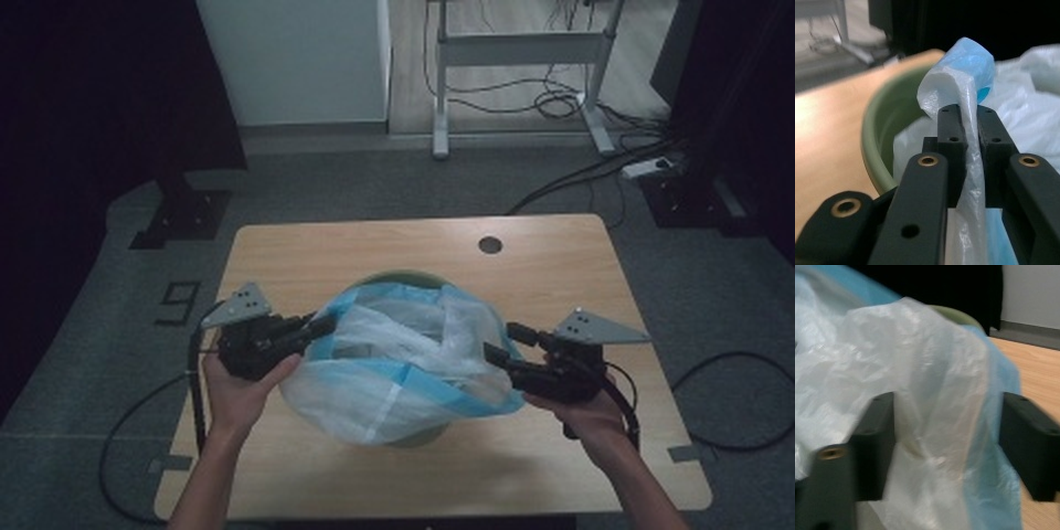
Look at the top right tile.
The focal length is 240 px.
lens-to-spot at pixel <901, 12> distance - 173.8cm
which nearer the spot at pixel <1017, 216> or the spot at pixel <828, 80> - the spot at pixel <1017, 216>
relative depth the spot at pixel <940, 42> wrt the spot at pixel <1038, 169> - 161.8cm
